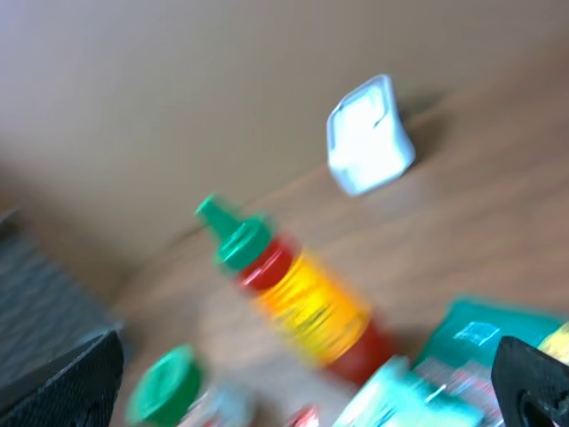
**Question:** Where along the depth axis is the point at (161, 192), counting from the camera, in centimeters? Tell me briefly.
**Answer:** The distance from the camera to the point at (161, 192) is 86.2 cm.

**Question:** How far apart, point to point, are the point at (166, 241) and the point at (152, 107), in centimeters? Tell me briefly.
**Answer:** The straight-line distance between the point at (166, 241) and the point at (152, 107) is 37.1 cm.

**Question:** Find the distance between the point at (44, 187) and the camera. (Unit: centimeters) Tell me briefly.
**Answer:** The point at (44, 187) sits 96.9 cm from the camera.

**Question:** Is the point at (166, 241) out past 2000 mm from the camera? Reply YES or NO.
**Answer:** NO.

